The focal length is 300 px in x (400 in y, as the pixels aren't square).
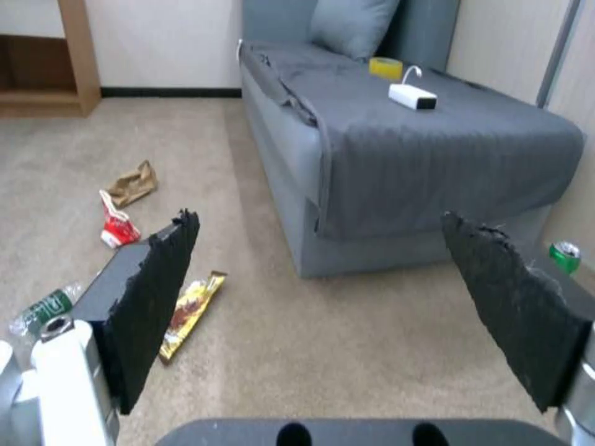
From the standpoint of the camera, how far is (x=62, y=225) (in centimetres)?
86.3

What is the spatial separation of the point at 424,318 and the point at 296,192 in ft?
1.247

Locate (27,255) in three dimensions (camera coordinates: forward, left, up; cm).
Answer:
(76.3, 68.9, -6.1)

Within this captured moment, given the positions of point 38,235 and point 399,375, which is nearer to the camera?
point 399,375

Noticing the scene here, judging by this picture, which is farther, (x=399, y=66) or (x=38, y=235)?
(x=399, y=66)

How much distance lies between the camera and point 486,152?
69.7 cm

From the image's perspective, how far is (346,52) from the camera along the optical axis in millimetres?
1332

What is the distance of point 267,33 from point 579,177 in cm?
150.9

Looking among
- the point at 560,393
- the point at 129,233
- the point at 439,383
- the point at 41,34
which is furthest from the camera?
the point at 41,34

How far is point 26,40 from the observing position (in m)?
1.591

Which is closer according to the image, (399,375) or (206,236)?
(399,375)

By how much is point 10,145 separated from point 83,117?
1.159 ft

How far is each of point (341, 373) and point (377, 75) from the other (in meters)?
0.795

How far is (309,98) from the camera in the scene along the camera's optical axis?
743mm

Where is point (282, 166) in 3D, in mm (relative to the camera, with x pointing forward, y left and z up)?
(833, 44, 117)

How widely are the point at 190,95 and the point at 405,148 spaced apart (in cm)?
165.1

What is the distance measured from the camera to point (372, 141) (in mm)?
612

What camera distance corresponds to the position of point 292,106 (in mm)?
726

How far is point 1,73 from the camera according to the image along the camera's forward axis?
151.8 centimetres

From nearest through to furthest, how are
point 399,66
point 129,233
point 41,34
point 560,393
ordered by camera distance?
point 560,393 → point 129,233 → point 399,66 → point 41,34

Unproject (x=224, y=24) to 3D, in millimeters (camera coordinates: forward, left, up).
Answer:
(1830, 448, 911)

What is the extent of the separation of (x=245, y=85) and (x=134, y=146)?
0.539m

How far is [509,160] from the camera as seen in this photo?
72.4cm
